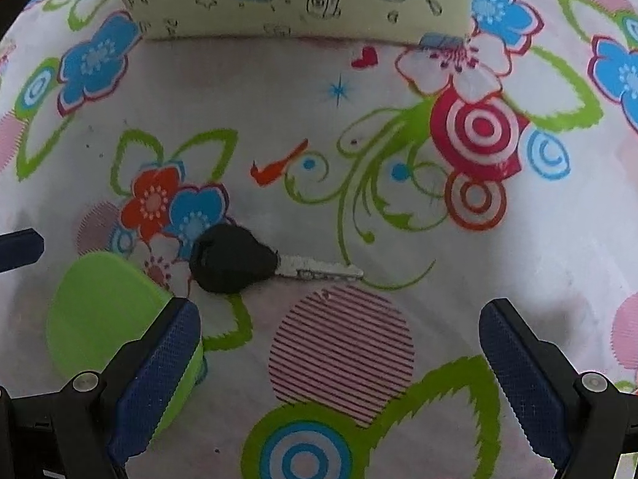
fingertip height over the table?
0.021 meters
